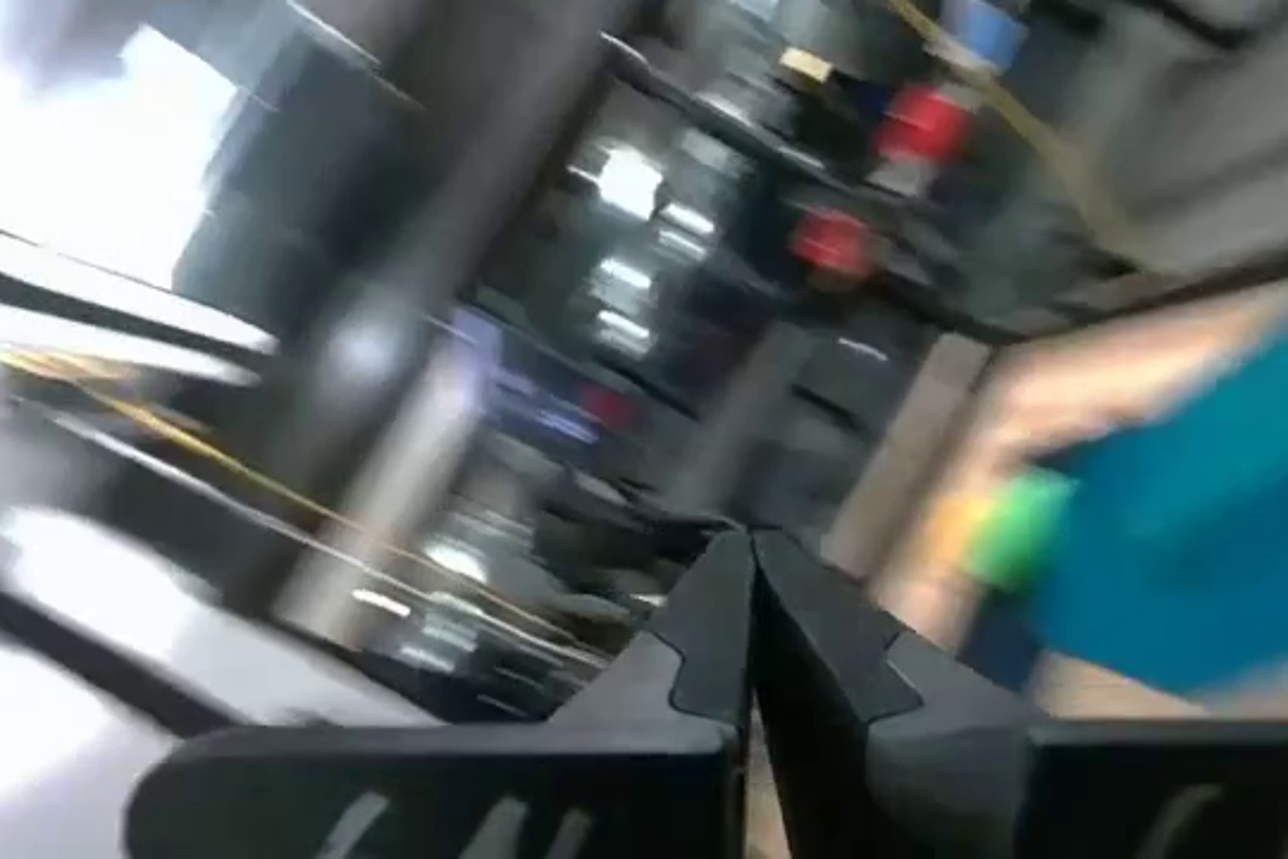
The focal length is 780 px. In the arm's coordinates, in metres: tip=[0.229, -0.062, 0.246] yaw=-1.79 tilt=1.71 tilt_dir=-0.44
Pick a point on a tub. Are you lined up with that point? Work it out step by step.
Tub: at (1265, 526)
Spot straight below the gripper: below the image
Gap right in the image ≈ 0.105 m
Gap up in the image ≈ 0.263 m
Image right, in the arm's axes = (cos(yaw), sin(yaw)) = (cos(-1.79), sin(-1.79)) = (-0.217, -0.976)
Image up, in the arm's axes = (-sin(yaw), cos(yaw)) = (0.976, -0.217)
Move = gap right × image right + gap up × image up = 0.105 × (-0.217, -0.976) + 0.263 × (0.976, -0.217) = (0.234, -0.160) m
New position = tip + move = (0.229, -0.062) + (0.234, -0.160) = (0.463, -0.222) m
Length of the move = √(0.234² + (-0.160)²) = 0.283 m
Lined up (within 0.02 m)? 0.283 ≥ 0.02, so no
